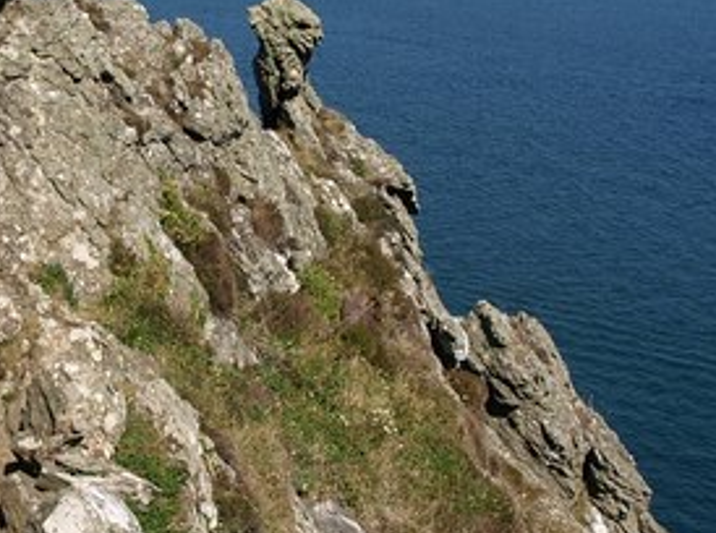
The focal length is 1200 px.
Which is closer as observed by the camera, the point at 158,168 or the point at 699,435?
the point at 158,168

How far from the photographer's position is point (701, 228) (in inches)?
3222

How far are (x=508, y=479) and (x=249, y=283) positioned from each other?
7.27 metres

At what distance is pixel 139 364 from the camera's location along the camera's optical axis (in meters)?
19.0

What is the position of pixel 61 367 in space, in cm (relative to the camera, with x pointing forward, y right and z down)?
(1775, -446, 151)

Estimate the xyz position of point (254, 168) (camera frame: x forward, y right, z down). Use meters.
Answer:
(27.86, -2.40, -2.27)

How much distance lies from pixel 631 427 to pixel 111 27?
116 ft

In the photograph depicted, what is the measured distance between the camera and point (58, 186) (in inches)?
843

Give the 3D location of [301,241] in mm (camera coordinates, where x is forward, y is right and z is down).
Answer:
(28083, -1326, -577)

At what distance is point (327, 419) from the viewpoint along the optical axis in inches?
919

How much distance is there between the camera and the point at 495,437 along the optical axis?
1144 inches

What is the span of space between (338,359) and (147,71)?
27.1 feet

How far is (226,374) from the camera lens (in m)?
21.6

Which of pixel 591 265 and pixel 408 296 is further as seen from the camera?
pixel 591 265

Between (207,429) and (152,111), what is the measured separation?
9474 mm

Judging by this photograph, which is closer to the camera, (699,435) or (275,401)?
(275,401)

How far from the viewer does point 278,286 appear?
26.0m

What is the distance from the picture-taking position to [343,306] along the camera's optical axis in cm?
2729

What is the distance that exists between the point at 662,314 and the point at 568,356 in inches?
341

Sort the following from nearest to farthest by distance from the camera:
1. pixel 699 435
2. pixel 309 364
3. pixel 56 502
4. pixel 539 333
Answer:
1. pixel 56 502
2. pixel 309 364
3. pixel 539 333
4. pixel 699 435

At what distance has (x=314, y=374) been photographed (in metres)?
24.3

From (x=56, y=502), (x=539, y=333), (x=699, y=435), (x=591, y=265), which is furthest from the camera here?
(x=591, y=265)

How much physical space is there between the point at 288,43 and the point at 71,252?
542 inches
